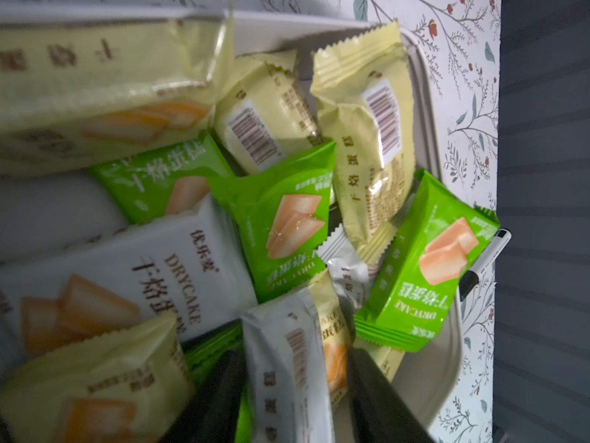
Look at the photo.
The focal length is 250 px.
estimated 3D distance, pixel x=221, y=146 to pixel x=572, y=285:
46.6 centimetres
measured depth of pixel x=18, y=428:
6.4 centimetres
sensor-to-pixel x=75, y=385 distance:
6.6 centimetres
pixel x=562, y=292 distance from lens:
33.7 centimetres
pixel x=168, y=206 → pixel x=75, y=385 length:
5.6 centimetres
